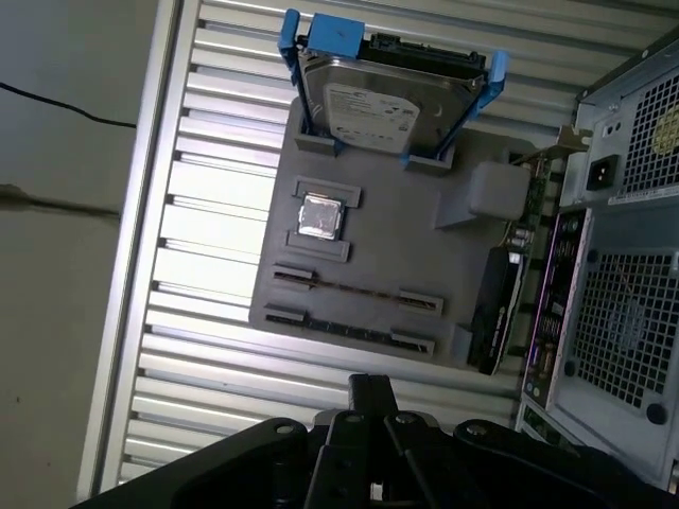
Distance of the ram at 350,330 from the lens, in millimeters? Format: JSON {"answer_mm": 363}
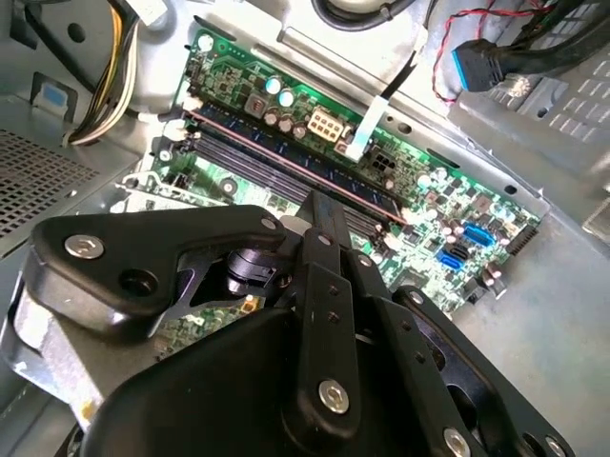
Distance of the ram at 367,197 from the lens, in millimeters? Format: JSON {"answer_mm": 221}
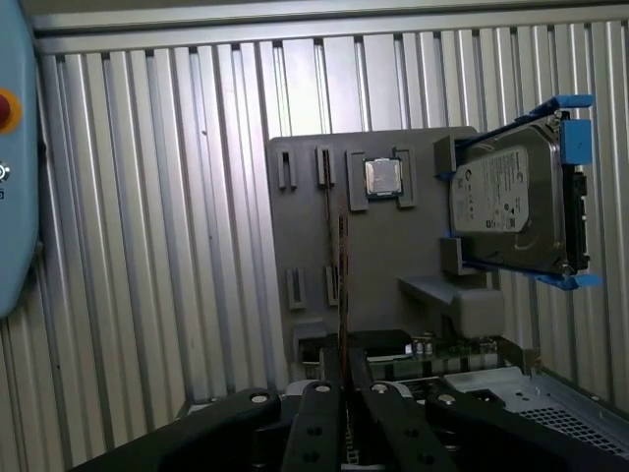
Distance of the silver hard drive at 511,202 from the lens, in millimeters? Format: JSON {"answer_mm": 278}
